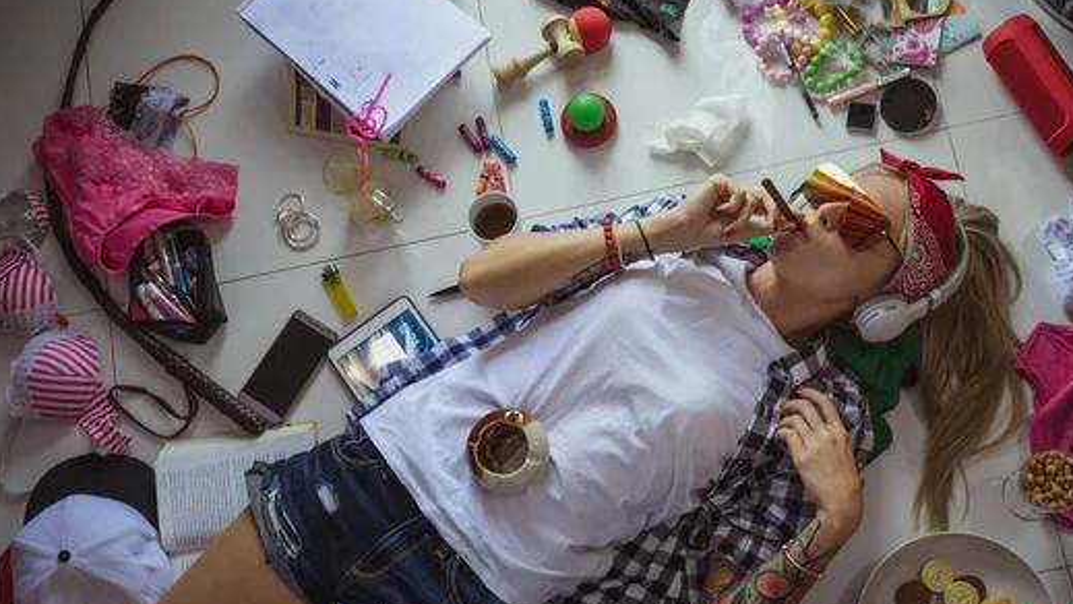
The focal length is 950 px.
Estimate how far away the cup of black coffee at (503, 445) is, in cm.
183.7
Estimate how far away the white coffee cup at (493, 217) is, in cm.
225.0
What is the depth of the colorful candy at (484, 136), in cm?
239.5
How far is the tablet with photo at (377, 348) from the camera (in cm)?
228.9
